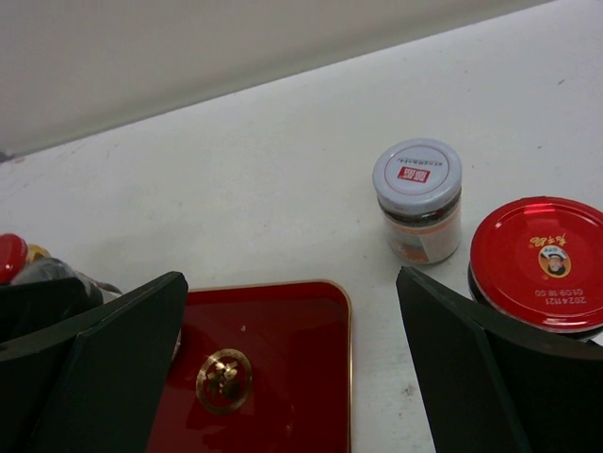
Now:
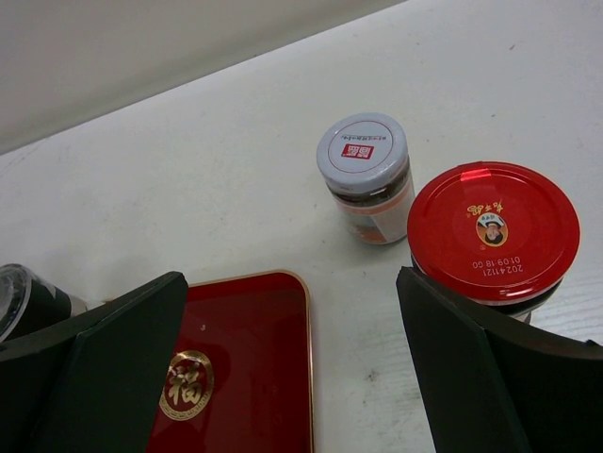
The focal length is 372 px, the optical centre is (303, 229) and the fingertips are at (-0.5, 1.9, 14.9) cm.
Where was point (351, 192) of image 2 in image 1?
[405, 213]
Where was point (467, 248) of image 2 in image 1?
[529, 276]
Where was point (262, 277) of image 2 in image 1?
[303, 285]
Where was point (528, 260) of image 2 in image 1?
[590, 293]
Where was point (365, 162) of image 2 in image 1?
[421, 185]
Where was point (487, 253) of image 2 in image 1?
[549, 283]
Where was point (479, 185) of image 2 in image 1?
[542, 219]
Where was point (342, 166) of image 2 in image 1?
[398, 187]
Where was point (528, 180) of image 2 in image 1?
[592, 219]
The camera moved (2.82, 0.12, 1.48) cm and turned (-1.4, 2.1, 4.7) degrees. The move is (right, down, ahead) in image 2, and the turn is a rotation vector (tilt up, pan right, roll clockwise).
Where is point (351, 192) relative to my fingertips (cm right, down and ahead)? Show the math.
Same point in image 1: (405, 213)
Lens distortion: small
Without the rotation = (405, 213) rotated by (1.4, -2.1, -4.7) degrees = (389, 196)
Disparity in x = 389 − 351 = 38 px
Pixels from centre = 389 − 303 = 86 px
Depth = (focal length × move right − pixels from centre × move ahead) / disparity = (372 × 2.82 − 86 × 1.48) / 38 = (1049.04 − 127.28) / 38 = 921.76 / 38 = 24.3 cm
Right of the camera = (x − centre x) × depth / focal length = (351 − 303) × 24.3 / 372 = 3.1 cm
Down from the camera = (y − centre y) × depth / focal length = (192 − 229) × 24.3 / 372 = -2.4 cm
From the fingertips = (right, down, depth) − fingertips = (3.1, -2.4, 24.3) − (-0.5, 1.9, 14.9) = (3.6, -4.3, 9.4) cm
Between the fingers? no
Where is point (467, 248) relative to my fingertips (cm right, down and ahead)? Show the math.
Same point in image 1: (529, 276)
Lens distortion: small
Without the rotation = (529, 276) rotated by (1.4, -2.1, -4.7) degrees = (513, 248)
Disparity in x = 513 − 467 = 46 px
Pixels from centre = 513 − 303 = 210 px
Depth = (focal length × move right − pixels from centre × move ahead) / disparity = (372 × 2.82 − 210 × 1.48) / 46 = (1049.04 − 310.8) / 46 = 738.24 / 46 = 16.0 cm
Right of the camera = (x − centre x) × depth / focal length = (467 − 303) × 16.0 / 372 = 7.1 cm
Down from the camera = (y − centre y) × depth / focal length = (248 − 229) × 16.0 / 372 = 0.8 cm
From the fingertips = (right, down, depth) − fingertips = (7.1, 0.8, 16.0) − (-0.5, 1.9, 14.9) = (7.6, -1.1, 1.1) cm
Between the fingers? no
